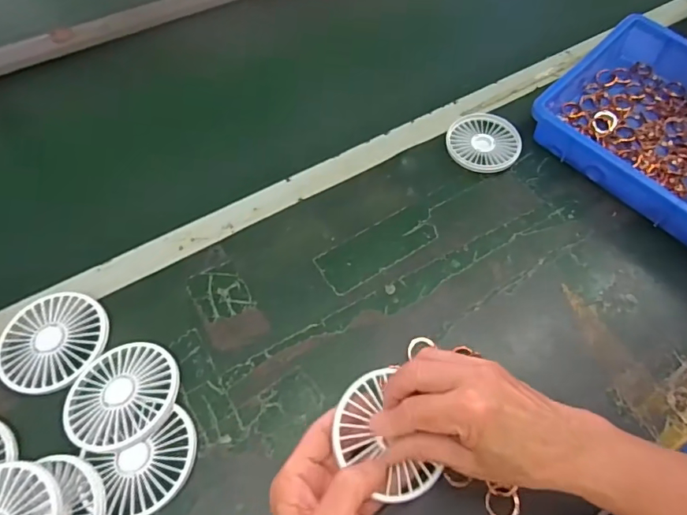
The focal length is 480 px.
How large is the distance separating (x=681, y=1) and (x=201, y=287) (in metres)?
0.80

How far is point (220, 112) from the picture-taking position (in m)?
0.91

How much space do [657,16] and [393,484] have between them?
2.410 feet

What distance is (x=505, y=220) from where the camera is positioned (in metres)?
0.51

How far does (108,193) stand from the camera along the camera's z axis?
33.56 inches

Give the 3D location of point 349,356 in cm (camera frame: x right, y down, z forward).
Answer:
(0.9, 9.1, 47.4)

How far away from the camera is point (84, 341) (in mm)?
485

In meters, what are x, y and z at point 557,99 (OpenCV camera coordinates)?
(0.261, -0.192, 0.536)

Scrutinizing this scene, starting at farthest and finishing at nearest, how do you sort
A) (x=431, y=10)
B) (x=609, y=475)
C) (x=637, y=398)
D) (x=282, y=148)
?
(x=282, y=148) > (x=431, y=10) > (x=637, y=398) > (x=609, y=475)

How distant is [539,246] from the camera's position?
49.7 centimetres

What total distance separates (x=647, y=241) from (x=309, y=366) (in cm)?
37.6

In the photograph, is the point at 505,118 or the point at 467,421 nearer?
the point at 467,421

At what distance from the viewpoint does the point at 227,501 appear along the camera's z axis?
43.6 cm

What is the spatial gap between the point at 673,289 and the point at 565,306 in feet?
0.41

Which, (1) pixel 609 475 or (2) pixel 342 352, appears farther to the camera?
(2) pixel 342 352

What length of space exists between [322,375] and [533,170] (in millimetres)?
327

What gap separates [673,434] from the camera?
41.8 cm

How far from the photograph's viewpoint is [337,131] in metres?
0.99

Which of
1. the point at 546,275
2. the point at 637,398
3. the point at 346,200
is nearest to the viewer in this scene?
the point at 637,398

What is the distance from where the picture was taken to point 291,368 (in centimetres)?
47.1

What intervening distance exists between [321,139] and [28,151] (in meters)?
0.48

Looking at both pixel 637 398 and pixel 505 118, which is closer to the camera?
pixel 637 398

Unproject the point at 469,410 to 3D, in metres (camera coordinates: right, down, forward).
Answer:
(0.080, 0.094, 0.306)
